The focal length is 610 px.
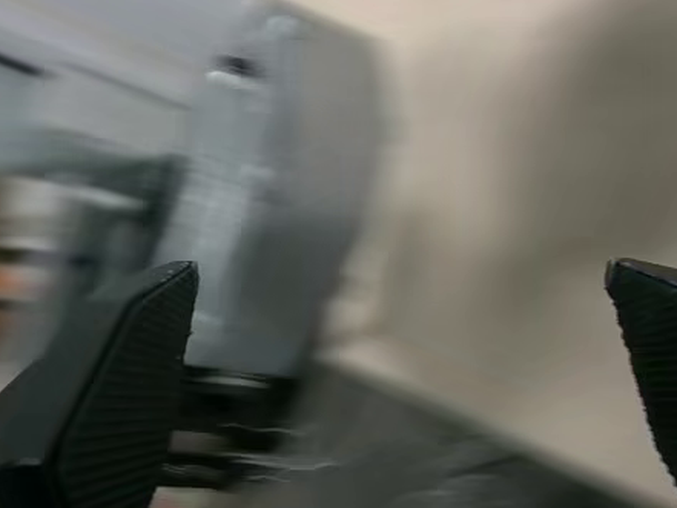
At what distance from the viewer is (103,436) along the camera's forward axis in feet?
0.219

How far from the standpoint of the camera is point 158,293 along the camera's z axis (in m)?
0.083

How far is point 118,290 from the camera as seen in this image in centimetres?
8.0

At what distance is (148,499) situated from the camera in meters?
0.080

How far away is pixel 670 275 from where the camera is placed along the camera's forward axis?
8.9 cm

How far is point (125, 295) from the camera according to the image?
0.079 m

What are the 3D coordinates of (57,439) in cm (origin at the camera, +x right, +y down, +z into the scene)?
(-2.7, 1.8, 6.0)

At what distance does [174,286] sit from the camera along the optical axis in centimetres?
8.8

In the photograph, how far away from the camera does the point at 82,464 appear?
0.063m

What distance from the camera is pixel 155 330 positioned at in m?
0.082
